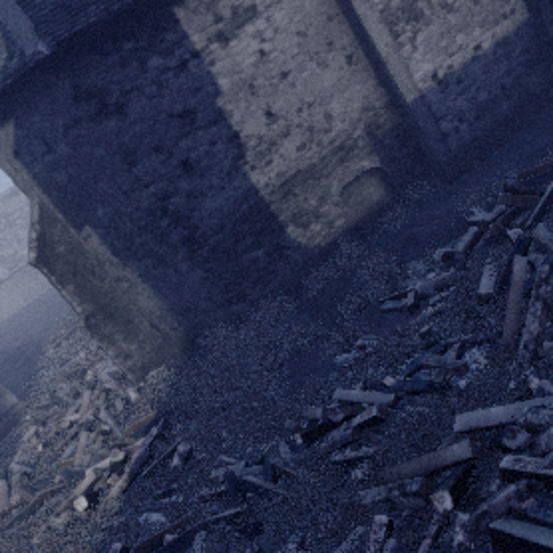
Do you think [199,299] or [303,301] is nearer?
[303,301]

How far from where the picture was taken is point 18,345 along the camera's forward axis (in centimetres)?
4206

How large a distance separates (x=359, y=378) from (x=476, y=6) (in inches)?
426

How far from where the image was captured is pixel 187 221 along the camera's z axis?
15754mm

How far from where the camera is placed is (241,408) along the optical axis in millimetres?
11158

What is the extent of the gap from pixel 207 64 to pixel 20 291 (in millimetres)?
54409

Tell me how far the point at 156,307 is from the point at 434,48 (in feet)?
31.2

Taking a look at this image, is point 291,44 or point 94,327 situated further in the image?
point 94,327

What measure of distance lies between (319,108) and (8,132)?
22.8 ft

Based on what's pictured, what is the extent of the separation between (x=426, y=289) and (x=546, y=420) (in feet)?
17.7

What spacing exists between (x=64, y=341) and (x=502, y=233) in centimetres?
2355

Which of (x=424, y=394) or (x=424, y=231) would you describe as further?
(x=424, y=231)

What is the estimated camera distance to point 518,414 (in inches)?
247

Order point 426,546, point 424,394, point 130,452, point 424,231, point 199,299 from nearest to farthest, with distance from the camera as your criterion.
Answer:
point 426,546 < point 424,394 < point 130,452 < point 424,231 < point 199,299

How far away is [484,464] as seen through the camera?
6.29 meters

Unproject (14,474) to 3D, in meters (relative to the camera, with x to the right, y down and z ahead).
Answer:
(-6.17, 4.92, 16.62)

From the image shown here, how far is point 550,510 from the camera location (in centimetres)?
504

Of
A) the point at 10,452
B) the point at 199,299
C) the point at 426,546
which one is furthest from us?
the point at 10,452

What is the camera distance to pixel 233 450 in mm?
10335

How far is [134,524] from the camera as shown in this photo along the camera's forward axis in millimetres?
10083

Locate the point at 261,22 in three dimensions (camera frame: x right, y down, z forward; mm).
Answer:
(-166, -5614, 15514)

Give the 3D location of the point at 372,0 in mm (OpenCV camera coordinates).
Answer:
(2335, -6232, 15291)

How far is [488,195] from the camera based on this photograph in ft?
45.7
